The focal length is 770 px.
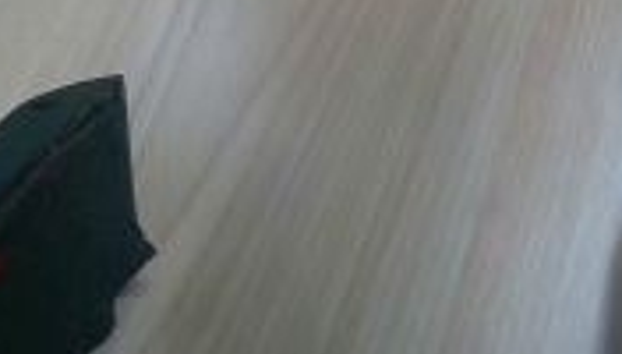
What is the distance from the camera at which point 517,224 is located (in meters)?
0.113

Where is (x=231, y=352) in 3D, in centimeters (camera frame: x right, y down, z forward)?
(-1.1, 2.4, 11.1)

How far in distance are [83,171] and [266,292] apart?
0.130 feet

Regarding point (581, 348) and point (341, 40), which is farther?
point (341, 40)

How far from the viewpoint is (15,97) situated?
0.425 feet

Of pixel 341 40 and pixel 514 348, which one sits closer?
pixel 514 348

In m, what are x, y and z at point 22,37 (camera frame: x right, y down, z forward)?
(-0.049, -0.024, 0.134)

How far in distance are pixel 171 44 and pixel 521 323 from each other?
0.236 ft

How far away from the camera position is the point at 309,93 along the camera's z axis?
0.125m

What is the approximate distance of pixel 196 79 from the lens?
12.8 cm

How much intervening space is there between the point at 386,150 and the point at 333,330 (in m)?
0.029

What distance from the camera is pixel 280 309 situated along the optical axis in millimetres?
112

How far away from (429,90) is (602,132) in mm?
28

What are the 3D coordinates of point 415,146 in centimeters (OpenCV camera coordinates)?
(1.6, -0.5, 12.0)

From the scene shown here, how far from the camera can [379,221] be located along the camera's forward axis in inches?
4.56

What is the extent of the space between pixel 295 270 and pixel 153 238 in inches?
0.86

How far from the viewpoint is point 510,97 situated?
12.1 cm

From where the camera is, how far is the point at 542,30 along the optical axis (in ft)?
0.411

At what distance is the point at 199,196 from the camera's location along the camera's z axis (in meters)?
0.120

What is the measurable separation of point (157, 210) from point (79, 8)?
42mm
